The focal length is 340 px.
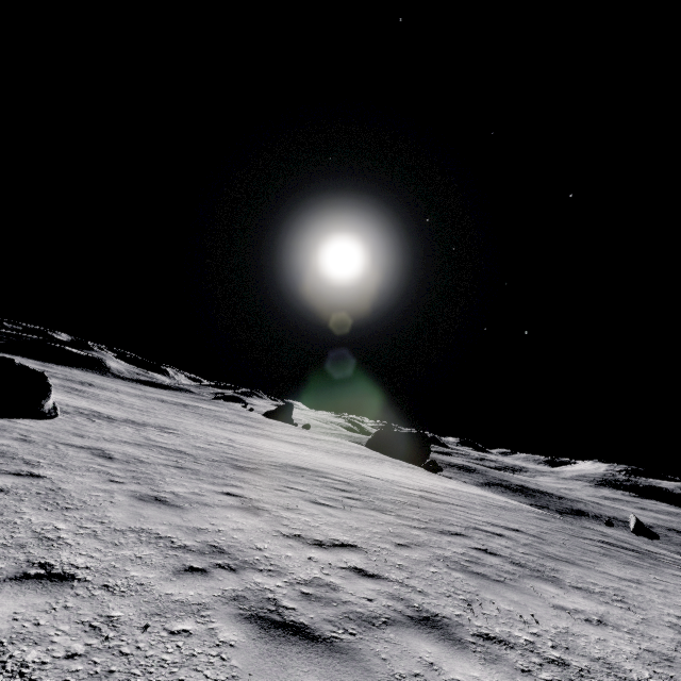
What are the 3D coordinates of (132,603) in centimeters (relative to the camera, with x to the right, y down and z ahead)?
(-188, 238, 308)

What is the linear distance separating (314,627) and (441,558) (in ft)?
12.7

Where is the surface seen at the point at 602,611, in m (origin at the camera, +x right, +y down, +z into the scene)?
(4.23, 4.36, 5.49)

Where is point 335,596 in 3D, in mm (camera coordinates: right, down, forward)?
(-56, 3018, 4016)

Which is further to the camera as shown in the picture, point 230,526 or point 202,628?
point 230,526

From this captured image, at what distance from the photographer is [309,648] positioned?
2.99 meters

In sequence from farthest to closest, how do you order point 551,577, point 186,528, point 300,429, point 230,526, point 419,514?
1. point 300,429
2. point 419,514
3. point 551,577
4. point 230,526
5. point 186,528

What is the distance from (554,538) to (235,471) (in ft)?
35.8

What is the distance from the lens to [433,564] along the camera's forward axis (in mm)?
5855

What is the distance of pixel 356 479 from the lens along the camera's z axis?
1535cm

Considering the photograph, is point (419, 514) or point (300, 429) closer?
point (419, 514)

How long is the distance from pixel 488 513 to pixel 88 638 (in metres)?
14.7

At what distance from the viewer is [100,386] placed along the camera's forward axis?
58719 millimetres

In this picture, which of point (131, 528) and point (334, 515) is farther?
point (334, 515)

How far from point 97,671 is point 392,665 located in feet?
7.53

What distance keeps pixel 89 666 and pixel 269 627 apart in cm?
142

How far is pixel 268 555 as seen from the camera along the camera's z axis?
475 centimetres

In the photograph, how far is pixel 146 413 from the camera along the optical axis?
3197 centimetres

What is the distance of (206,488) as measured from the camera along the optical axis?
7.89 meters

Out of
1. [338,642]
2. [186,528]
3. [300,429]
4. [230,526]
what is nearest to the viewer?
[338,642]

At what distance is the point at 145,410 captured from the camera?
35188 millimetres

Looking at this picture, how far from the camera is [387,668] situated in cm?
295

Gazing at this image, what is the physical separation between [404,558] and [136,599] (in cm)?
426
